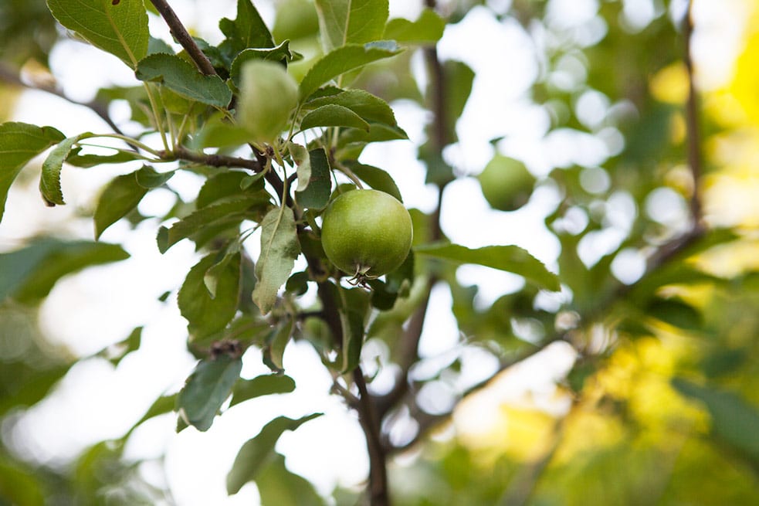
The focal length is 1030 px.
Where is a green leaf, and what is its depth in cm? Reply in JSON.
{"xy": [496, 261], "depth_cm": 55.4}
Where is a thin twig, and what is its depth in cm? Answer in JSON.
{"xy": [212, 159], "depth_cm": 50.3}
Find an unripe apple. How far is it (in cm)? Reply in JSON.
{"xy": [366, 233], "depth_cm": 46.9}
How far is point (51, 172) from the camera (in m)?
0.468
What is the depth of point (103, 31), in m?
0.493
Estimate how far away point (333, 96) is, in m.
0.476
